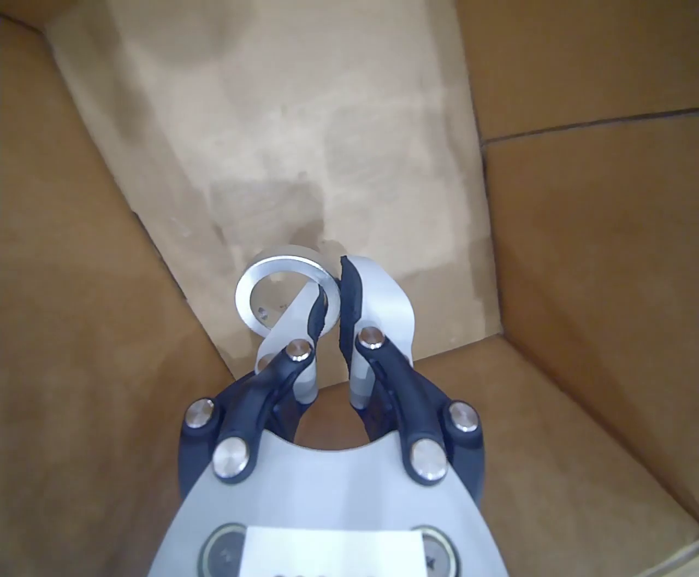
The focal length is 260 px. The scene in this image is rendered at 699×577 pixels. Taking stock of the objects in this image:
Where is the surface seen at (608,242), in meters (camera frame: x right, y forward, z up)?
(0.106, 0.092, 0.013)

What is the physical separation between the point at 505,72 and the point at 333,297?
13.0 cm

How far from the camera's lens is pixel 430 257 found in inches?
6.85

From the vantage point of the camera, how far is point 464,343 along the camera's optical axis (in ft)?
0.665

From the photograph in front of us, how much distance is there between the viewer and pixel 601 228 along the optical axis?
0.304 ft

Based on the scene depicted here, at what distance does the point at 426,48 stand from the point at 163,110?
0.472 feet

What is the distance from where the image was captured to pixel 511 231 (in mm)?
150

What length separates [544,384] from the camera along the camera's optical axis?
0.158 meters

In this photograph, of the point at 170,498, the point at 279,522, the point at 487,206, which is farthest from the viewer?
the point at 487,206

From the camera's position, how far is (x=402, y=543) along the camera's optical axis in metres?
0.043

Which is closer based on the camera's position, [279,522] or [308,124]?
[279,522]

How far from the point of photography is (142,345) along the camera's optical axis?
0.439 ft

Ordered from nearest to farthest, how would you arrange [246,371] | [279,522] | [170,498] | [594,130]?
[279,522]
[594,130]
[170,498]
[246,371]

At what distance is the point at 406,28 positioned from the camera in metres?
0.124

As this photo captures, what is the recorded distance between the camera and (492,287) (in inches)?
7.28

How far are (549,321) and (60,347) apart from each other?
23.6 centimetres

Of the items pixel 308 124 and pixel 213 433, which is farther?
pixel 308 124

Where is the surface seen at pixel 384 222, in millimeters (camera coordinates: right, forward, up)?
(29, 164, 34)

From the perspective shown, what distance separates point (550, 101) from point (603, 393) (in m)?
0.138

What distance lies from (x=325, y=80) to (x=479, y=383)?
0.696 ft

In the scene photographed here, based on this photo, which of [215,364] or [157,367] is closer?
[157,367]

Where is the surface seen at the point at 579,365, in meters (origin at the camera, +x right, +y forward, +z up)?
(0.129, 0.128, -0.048)

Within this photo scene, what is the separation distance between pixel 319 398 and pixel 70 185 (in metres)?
0.207
